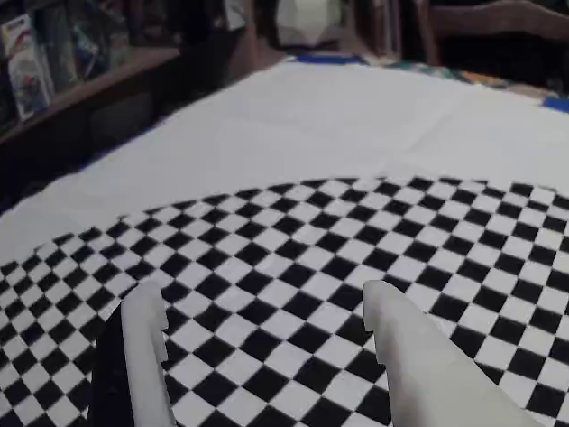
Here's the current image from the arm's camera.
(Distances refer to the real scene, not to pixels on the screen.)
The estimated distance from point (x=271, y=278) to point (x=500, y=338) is 15.5 centimeters.
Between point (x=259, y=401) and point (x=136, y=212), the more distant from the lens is point (x=136, y=212).
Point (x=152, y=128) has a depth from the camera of 58.8 centimeters.
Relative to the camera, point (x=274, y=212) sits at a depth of 39.5 centimeters.
